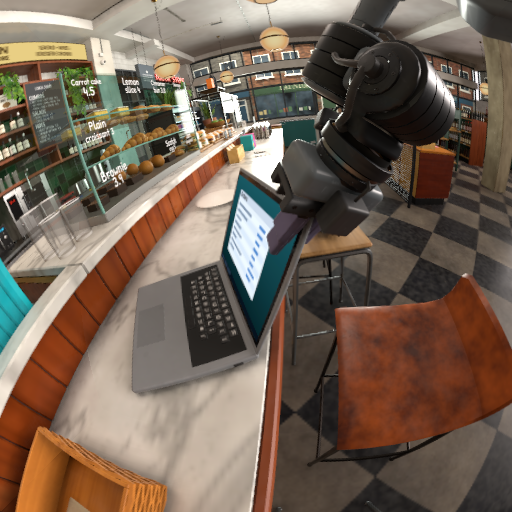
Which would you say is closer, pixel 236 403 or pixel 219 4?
pixel 236 403

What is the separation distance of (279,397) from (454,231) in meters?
2.76

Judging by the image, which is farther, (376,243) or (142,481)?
(376,243)

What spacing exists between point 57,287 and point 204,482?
16.84 inches

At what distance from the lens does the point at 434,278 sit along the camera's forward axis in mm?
1451

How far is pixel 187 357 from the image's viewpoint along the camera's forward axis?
0.33m

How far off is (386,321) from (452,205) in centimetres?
317.1

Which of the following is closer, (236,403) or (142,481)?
(142,481)

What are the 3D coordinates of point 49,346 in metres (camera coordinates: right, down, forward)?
(-0.398, 0.174, 0.282)

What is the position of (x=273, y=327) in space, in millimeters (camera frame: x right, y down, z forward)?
(30, 124, 380)

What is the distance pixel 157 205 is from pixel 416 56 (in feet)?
2.59

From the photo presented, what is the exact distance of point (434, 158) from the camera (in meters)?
2.03

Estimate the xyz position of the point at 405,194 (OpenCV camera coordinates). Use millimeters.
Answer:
(2138, -879, 2672)

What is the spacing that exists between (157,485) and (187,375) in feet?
0.59

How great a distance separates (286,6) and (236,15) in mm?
1123

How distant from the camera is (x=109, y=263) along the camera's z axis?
0.49m

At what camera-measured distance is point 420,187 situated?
2297mm

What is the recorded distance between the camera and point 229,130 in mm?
1768

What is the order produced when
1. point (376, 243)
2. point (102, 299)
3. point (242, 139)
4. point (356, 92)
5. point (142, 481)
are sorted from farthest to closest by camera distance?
point (376, 243), point (242, 139), point (102, 299), point (142, 481), point (356, 92)

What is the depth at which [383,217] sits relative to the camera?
2319 mm

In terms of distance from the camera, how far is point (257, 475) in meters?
0.19

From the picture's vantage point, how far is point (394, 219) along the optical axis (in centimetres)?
224.9

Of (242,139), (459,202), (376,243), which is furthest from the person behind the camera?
(459,202)
